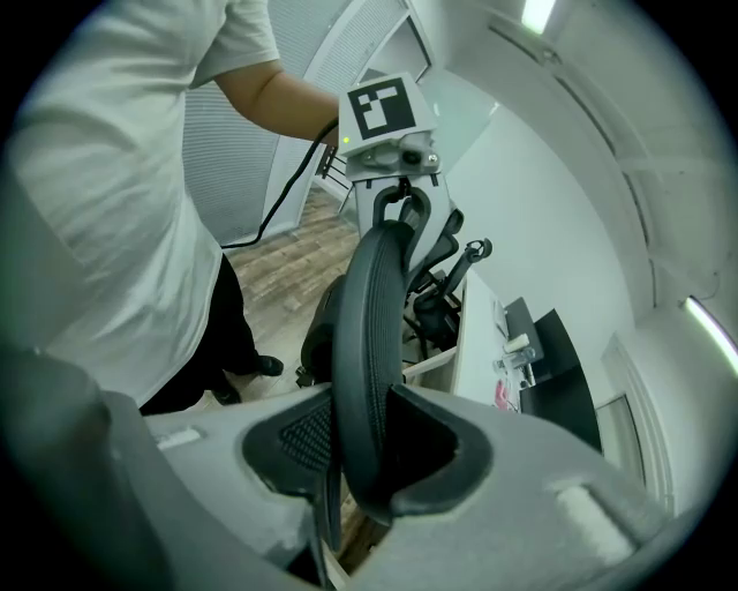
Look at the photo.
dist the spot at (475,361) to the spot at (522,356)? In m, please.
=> approximately 0.31 meters
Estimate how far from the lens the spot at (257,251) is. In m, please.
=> approximately 1.54 meters
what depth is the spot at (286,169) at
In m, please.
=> approximately 1.24 meters
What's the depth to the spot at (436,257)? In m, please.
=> approximately 1.29 meters
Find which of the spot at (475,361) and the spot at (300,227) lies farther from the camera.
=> the spot at (300,227)
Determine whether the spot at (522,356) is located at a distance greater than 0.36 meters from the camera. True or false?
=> true
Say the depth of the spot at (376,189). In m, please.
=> approximately 0.17 meters
